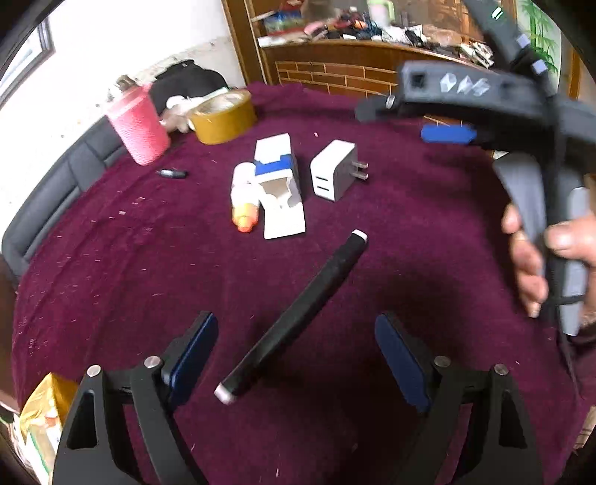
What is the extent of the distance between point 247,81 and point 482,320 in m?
1.713

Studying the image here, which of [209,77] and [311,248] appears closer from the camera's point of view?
[311,248]

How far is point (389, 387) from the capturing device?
11.2 cm

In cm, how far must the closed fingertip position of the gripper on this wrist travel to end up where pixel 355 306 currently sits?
4.2

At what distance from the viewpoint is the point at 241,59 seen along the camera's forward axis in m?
1.087

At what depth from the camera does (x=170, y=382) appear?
0.061 meters

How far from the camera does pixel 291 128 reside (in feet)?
0.980

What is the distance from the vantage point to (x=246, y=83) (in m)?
1.248

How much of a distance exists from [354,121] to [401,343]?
308mm

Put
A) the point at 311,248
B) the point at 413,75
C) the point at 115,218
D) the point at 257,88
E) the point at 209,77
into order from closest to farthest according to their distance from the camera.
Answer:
the point at 413,75 < the point at 311,248 < the point at 115,218 < the point at 257,88 < the point at 209,77

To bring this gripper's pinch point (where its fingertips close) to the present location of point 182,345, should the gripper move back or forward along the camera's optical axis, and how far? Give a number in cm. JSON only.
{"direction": "back", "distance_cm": 5.2}

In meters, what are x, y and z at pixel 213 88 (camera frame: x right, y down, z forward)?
(-0.509, -0.990, 1.073)

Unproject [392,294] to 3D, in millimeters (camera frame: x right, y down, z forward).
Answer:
(65, 30, 146)

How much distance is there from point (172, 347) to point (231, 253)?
116mm

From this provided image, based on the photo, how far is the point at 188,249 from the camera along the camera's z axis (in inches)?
7.82

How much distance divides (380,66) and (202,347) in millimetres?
959

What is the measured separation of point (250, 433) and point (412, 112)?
8.36 inches

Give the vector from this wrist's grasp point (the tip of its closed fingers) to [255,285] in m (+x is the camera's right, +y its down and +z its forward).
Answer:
(-0.030, -0.009, 0.036)

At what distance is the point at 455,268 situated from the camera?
0.481 ft

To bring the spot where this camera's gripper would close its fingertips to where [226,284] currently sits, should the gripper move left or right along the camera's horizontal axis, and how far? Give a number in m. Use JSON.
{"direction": "left", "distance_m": 0.054}

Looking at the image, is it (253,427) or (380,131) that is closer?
(253,427)

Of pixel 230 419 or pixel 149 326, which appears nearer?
pixel 230 419

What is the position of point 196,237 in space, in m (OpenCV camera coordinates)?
(-0.096, -0.013, 0.205)

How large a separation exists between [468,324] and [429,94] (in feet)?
0.473

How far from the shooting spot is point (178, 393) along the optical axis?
0.062 m

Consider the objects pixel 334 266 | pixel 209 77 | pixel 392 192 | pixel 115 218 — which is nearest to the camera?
pixel 334 266

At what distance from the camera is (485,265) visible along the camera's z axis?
5.57 inches
